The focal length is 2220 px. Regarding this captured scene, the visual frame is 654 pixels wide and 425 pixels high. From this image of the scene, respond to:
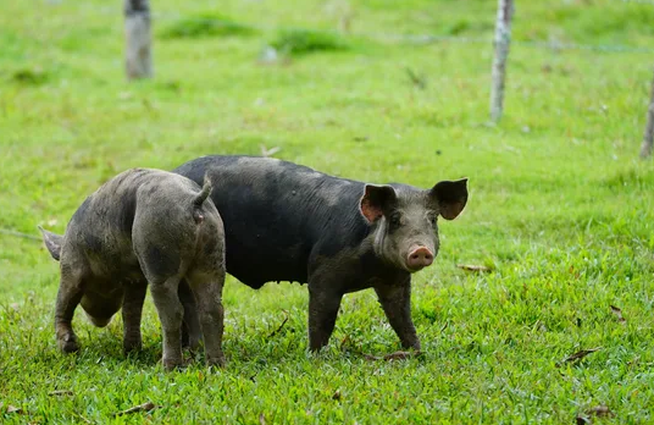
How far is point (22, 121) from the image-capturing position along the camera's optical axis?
29707mm

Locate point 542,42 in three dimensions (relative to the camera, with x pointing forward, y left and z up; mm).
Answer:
(33522, -3238, 2560)

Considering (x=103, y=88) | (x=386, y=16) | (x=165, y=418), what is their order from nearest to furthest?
(x=165, y=418), (x=103, y=88), (x=386, y=16)

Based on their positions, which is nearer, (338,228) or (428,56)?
(338,228)

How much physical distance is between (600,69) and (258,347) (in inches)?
671

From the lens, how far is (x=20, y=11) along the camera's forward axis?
44.6 metres

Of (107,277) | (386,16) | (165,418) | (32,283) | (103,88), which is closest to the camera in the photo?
(165,418)

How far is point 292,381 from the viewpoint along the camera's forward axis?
13.0 meters

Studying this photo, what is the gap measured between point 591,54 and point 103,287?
1982 cm

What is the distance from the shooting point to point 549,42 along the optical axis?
34527 millimetres

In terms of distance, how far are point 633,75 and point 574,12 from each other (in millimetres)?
7601

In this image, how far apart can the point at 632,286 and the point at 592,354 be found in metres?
2.44

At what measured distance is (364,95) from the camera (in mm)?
29464

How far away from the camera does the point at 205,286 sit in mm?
13728

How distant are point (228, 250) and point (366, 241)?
1.43m

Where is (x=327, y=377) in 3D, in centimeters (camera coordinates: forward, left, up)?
(1303, 0, -97)

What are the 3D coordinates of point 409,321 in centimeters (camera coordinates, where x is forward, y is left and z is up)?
(1430, -53, -70)

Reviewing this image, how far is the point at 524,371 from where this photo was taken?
13220mm

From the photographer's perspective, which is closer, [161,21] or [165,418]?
[165,418]

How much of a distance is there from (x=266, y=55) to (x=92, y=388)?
22.1 m

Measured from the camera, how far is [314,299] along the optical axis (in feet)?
45.7

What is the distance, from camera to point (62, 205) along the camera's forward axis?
23.8 metres
